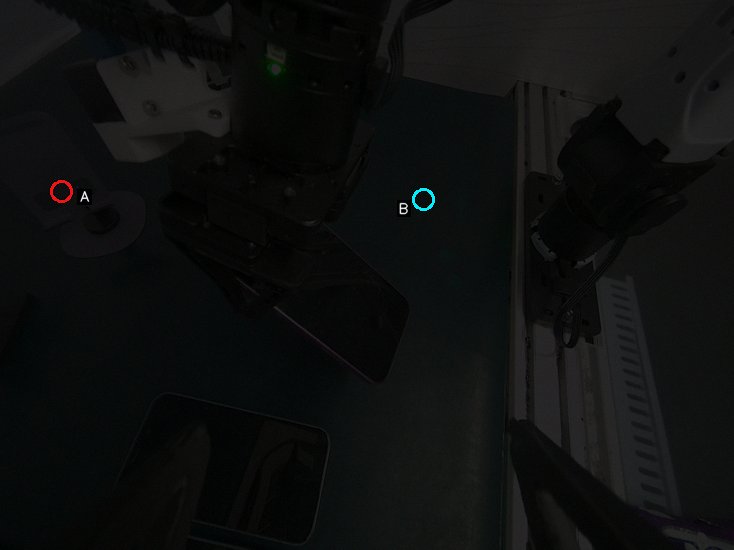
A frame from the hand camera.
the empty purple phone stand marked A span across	6 cm
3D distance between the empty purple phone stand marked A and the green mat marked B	36 cm
